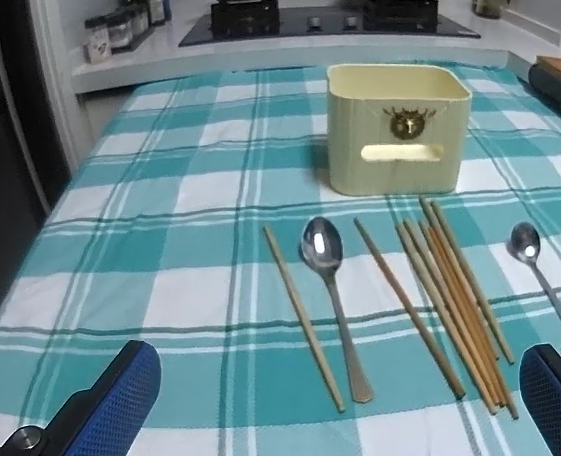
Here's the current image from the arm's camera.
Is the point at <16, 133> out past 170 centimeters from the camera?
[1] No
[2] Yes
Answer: 1
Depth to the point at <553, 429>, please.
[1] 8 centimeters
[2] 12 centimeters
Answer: 1
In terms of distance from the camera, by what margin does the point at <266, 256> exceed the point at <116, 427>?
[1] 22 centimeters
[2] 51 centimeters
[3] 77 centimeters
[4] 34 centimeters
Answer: 4
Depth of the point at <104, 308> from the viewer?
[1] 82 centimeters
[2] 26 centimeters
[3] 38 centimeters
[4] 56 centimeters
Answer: 3
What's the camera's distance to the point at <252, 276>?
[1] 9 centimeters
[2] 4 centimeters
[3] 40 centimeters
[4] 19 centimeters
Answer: 3
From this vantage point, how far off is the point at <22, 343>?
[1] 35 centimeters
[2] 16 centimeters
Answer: 1
